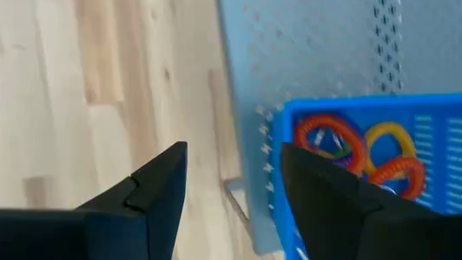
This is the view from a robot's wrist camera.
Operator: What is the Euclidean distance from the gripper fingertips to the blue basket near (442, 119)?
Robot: 0.221 metres.
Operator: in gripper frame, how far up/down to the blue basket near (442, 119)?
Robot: Down by 0.037 metres.
